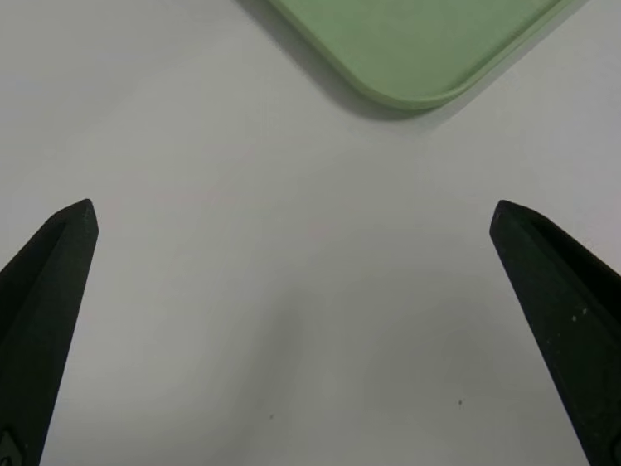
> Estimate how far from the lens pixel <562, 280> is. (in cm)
10 centimetres
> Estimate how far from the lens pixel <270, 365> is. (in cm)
20 centimetres
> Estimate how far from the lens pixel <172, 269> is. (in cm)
21 centimetres
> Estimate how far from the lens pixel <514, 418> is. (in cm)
21 centimetres
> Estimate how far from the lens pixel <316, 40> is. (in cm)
22 centimetres
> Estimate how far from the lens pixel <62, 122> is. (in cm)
22 centimetres
